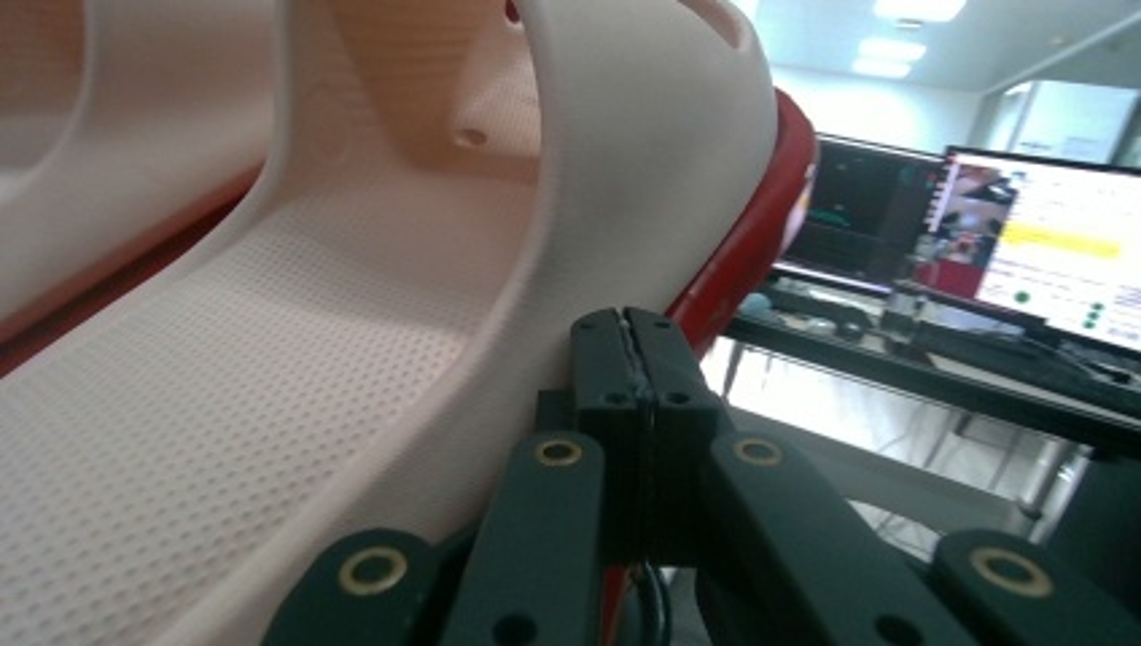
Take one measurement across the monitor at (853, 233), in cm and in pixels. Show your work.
Actual span ≈ 34.8 cm
Edges: (838, 282), (882, 146)
Span in pixels = √((882 - 838)² + (282 - 146)²) = 143 px
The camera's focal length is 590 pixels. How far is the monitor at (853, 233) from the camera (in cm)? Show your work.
Depth = focal length × actual span / span in pixels = 590 × 34.8 / 143 = 143.6 cm
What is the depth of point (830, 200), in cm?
148.6
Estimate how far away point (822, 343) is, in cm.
92.1
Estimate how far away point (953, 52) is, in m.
3.675
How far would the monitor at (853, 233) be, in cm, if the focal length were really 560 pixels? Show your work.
Depth = focal length × actual span / span in pixels = 560 × 34.8 / 143 = 136.3 cm
